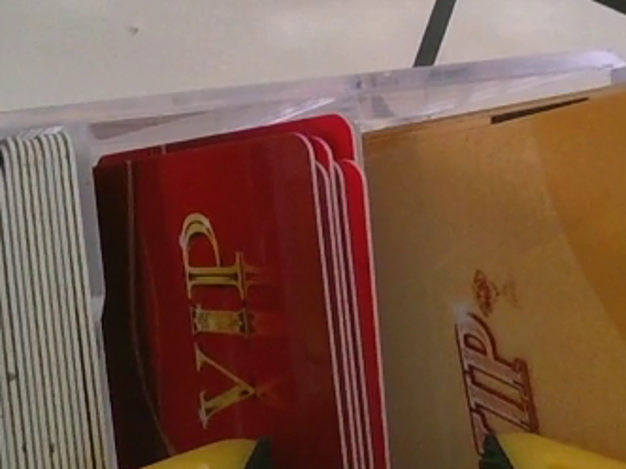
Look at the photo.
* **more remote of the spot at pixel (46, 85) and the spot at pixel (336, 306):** The spot at pixel (46, 85)
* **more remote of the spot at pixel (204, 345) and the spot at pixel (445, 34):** The spot at pixel (445, 34)
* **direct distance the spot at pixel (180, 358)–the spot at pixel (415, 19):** 8.6 cm
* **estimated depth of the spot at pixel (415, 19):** 14.7 cm
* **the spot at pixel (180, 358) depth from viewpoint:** 9.7 cm
